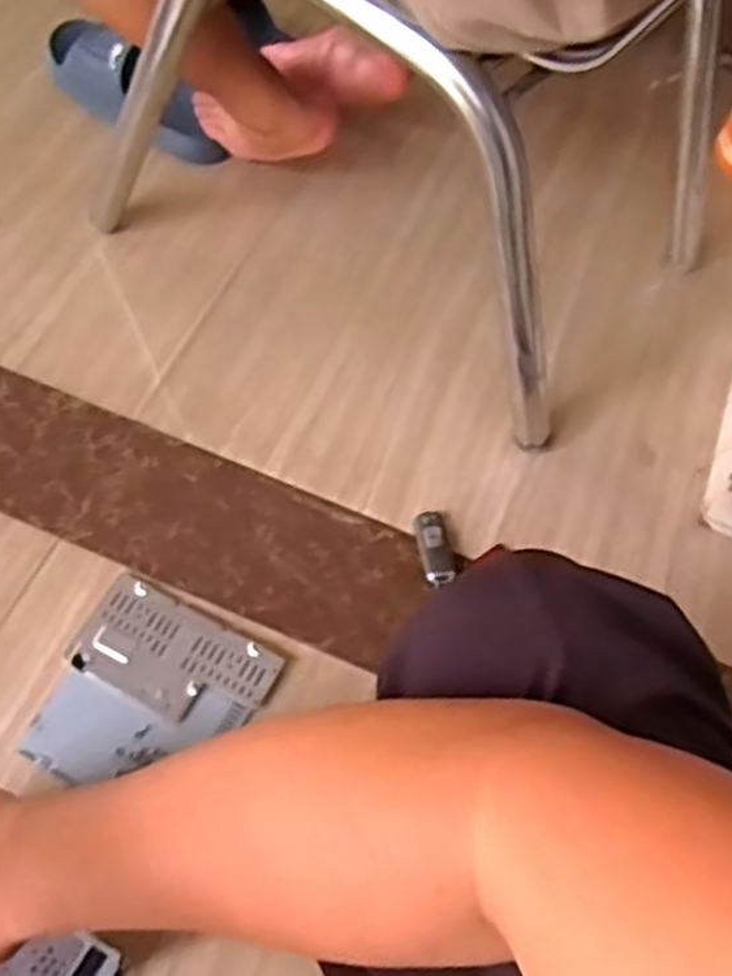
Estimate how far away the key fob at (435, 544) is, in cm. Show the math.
Endpoints: (426, 511), (444, 585)
Actual size ≈ 7.4 cm
Size in the image = √((444 − 426)² + (585 − 511)²) = 76 px
Focal length ≈ 930 px
Distance from the camera = focal length × actual size ÷ size in the image = 930 × 7.4 ÷ 76 = 90.6 cm
